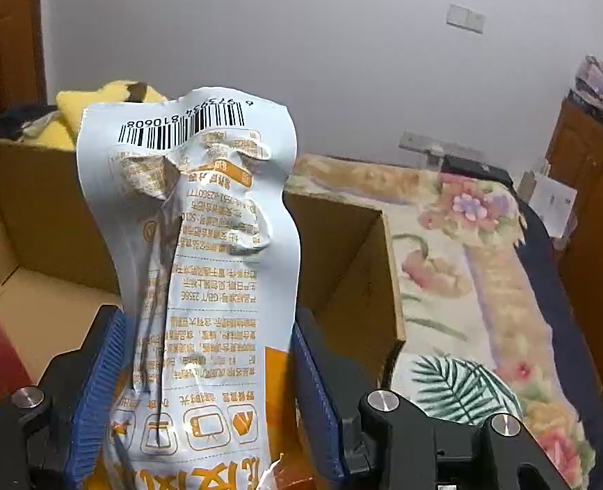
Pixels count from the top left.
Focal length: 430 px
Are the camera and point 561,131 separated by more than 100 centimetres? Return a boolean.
true
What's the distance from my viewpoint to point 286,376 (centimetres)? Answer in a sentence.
The distance from the camera to point 286,376 is 10 centimetres.
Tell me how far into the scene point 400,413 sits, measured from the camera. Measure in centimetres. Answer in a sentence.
The estimated depth of point 400,413 from the camera is 8 centimetres.
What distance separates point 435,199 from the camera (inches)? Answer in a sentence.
In camera coordinates, point 435,199 has a depth of 44 inches.
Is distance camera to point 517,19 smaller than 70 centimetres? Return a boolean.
false
